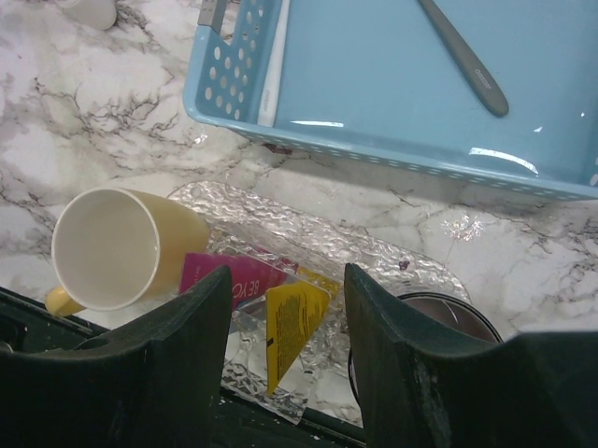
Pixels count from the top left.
If this photo were printed across a two-page spread, which page would the grey toothbrush located at x=476, y=74 be on, left or right?
Right
If I tell you to grab whichever is farther right in the image, which do you take, the pink tube located at x=254, y=277 or the grey toothbrush located at x=476, y=74?
The grey toothbrush
With y pointing up, when moving the mouse from the pink tube located at x=254, y=277 to the grey toothbrush located at x=476, y=74, is the vertical offset positive or negative?
Positive
